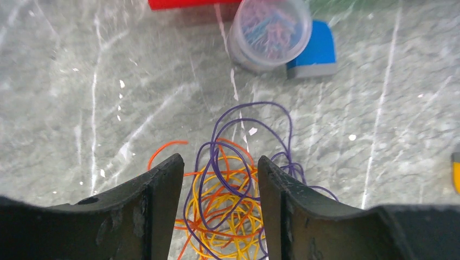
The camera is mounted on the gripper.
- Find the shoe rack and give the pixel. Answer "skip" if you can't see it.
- skip
- Locate a blue block and estimate the distance from the camera (mm). Answer "skip" if you can't see it.
- x=314, y=48, 216 millimetres
